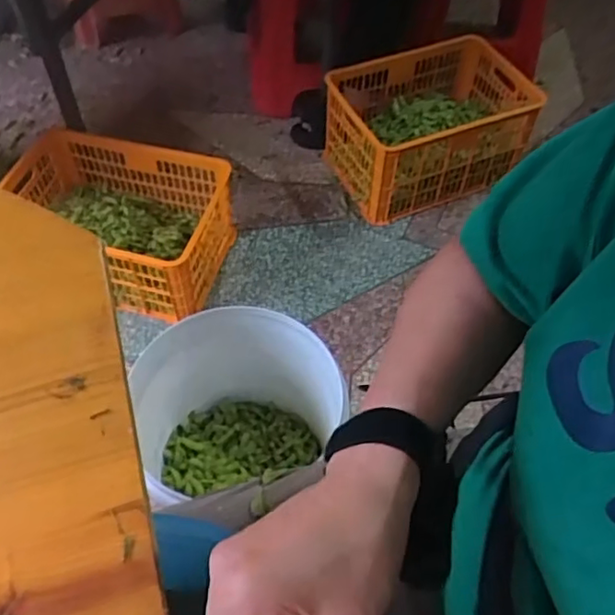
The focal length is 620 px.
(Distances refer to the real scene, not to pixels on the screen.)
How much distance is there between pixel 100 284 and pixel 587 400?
0.331 metres

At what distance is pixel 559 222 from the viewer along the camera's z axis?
1.087 ft

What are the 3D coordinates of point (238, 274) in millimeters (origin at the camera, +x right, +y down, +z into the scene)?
(-158, -75, 1434)

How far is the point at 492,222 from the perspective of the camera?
37.7cm

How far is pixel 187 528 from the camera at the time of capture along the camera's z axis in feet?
1.617

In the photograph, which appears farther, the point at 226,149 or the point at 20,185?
the point at 226,149

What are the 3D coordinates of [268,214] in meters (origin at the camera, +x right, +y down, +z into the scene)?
(-0.097, -0.231, 1.539)

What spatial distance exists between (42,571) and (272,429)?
75.7 cm

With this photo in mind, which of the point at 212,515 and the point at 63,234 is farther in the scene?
the point at 212,515

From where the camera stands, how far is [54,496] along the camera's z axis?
360 millimetres

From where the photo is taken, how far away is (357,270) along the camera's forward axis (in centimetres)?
143.7

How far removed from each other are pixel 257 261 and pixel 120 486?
1121 millimetres

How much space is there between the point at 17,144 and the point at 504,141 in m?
1.319

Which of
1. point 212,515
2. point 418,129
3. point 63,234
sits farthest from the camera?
point 418,129

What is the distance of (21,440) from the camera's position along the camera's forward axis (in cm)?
37.8

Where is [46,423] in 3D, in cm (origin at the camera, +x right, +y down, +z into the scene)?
(-16.1, 7.1, 38.5)

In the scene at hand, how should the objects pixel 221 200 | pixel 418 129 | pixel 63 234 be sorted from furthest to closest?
1. pixel 418 129
2. pixel 221 200
3. pixel 63 234

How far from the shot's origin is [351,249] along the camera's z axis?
1477 mm

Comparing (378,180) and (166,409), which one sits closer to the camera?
(166,409)

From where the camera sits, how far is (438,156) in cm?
140.9

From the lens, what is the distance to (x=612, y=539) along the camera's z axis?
0.281m

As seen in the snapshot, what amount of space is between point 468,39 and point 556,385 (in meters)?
1.495

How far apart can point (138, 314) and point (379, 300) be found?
53.2cm
